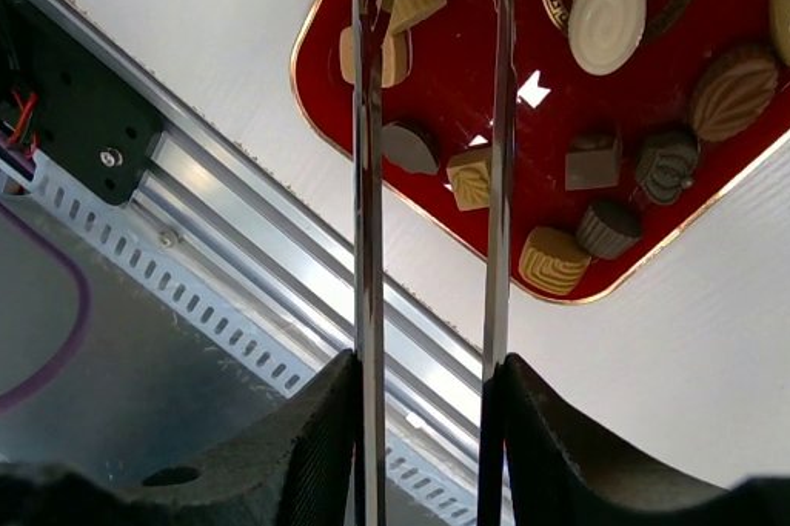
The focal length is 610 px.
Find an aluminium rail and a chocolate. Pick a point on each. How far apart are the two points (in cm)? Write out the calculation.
Aluminium rail: at (256, 229), depth ≈ 32.5 cm
Chocolate: at (609, 14), depth ≈ 20.7 cm
Offset across the image ≈ 17.0 cm
Depth offset = 32.5 - 20.7 = 11.8 cm
Distance = √(offset across the image² + depth offset²) = √(17.0² + 11.8²) = 20.7 cm
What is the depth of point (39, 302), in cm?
41.8
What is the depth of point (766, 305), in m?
0.26
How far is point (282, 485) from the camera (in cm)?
7.1
